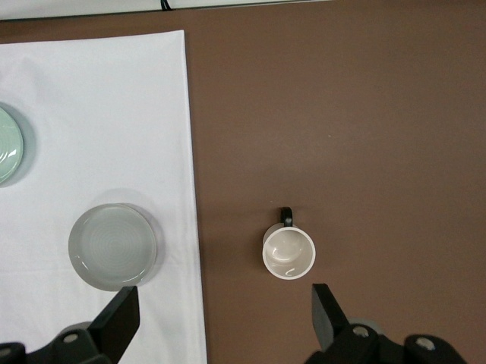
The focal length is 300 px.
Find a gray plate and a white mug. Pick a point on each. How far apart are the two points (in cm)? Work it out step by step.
Gray plate: at (112, 246), depth ≈ 61.2 cm
White mug: at (288, 252), depth ≈ 60.1 cm
Difference in the image plane ≈ 36.7 cm
Depth difference = 61.2 − 60.1 = 1.1 cm
Straight-line distance = √(difference in the image plane² + depth difference²) = √(36.7² + 1.1²) = 36.7 cm
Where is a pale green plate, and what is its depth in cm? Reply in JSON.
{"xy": [6, 145], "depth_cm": 60.9}
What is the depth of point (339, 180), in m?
0.60
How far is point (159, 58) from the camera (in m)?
0.60
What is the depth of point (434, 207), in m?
0.59
